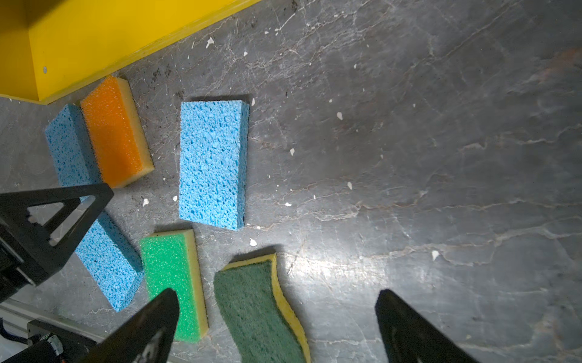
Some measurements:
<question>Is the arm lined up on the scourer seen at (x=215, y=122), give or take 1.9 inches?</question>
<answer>No.</answer>
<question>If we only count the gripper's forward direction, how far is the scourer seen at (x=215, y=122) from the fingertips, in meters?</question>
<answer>About 0.145 meters.</answer>
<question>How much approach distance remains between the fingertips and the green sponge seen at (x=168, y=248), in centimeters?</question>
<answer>Looks like 11.3 centimeters.</answer>
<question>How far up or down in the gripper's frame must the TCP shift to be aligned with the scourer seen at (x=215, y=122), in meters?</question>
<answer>The up/down move of the end effector in its own frame that lines it up with the scourer seen at (x=215, y=122) is 0.045 meters up.</answer>
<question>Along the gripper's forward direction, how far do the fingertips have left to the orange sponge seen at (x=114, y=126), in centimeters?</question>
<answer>Roughly 19.1 centimeters.</answer>
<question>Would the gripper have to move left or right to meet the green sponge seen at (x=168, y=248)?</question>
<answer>Easy: left.</answer>
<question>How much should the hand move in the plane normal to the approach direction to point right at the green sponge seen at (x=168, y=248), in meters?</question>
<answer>The alignment correction needed for the green sponge seen at (x=168, y=248) in the tool frame is 0.121 meters to the left and 0.080 meters down.</answer>
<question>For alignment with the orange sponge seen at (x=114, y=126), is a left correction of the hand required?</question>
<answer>Yes.</answer>
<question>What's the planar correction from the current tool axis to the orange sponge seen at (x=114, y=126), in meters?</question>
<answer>It's 0.197 meters to the left and 0.032 meters up.</answer>
